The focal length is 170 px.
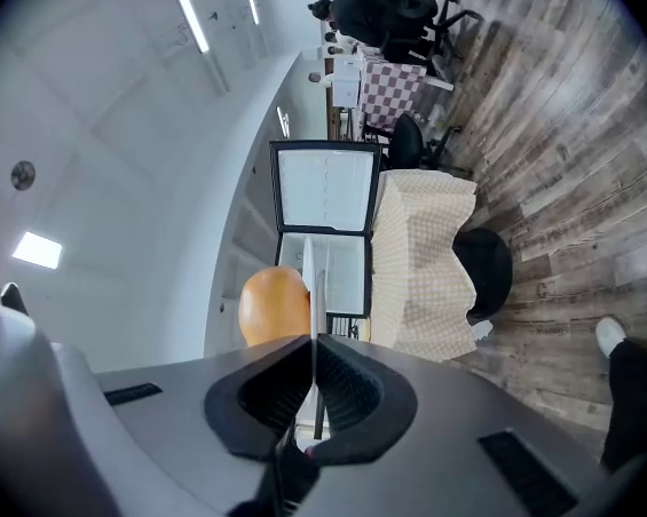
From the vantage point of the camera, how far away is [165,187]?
198.0 cm

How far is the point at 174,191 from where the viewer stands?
1969 millimetres

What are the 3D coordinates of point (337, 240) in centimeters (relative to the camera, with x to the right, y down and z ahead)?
(7.5, -9.7, 93.7)

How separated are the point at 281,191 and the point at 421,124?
183.2cm

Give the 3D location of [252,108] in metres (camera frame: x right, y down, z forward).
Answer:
(-1.278, -2.720, 2.364)

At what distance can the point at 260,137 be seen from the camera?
2295 mm

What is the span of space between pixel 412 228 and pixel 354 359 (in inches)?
19.28

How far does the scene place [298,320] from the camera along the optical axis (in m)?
0.135

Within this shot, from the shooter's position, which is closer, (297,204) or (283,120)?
(297,204)

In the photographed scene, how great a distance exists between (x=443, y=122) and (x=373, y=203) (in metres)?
1.321

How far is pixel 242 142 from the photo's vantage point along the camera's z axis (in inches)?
83.80

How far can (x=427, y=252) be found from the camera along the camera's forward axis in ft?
1.556

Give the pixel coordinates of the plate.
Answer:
(310, 275)

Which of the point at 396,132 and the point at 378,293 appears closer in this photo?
the point at 378,293

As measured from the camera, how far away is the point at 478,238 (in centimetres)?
81.4

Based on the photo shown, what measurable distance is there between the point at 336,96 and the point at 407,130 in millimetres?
863

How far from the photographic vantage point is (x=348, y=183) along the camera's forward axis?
2.282 ft

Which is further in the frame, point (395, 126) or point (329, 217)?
point (395, 126)

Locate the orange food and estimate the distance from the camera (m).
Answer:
(274,305), 0.134 m
